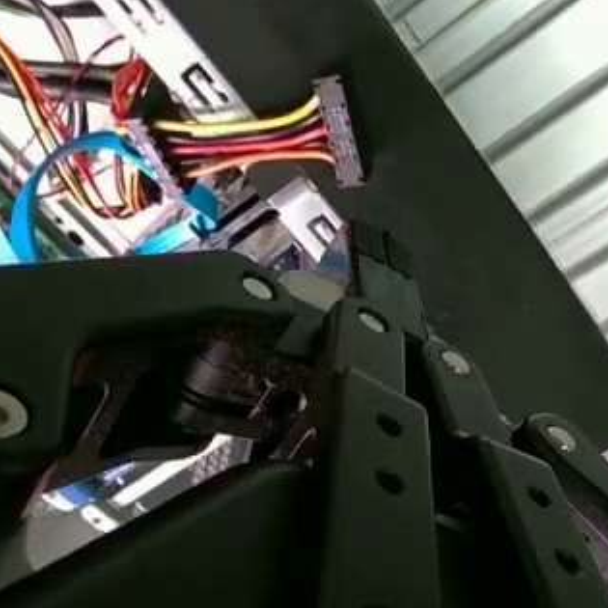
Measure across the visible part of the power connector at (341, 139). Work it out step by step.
Physical size: about 2.3 cm
Edges: (326, 78), (353, 185)
Apparent size = sqrt((353 - 326)^2 + (185 - 78)^2) = 110 px
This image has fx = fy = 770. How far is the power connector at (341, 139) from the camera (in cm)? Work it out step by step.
Distance = focal length * physical size / apparent size = 770 * 2.3 / 110 = 16.1 cm
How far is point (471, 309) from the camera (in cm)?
20.4
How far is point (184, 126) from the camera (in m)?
0.176
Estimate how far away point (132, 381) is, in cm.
10.4
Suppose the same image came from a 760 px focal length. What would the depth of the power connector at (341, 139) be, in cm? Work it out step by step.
Distance = focal length * physical size / apparent size = 760 * 2.3 / 110 = 15.9 cm
